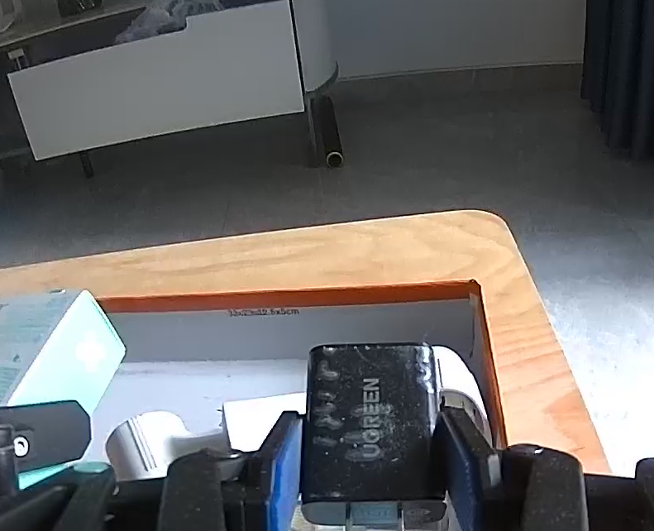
I'd like the distance from the camera to the box at (284, 298). (Unit: m)
Answer: 0.305m
Can you tell how far point (565, 113) is from the camera in m?
Answer: 1.384m
depth from camera for the black charger plug at (372, 426)
(Unit: m)
Answer: 0.122m
At what distance from the camera does point (75, 123) appear in m?
Answer: 1.112m
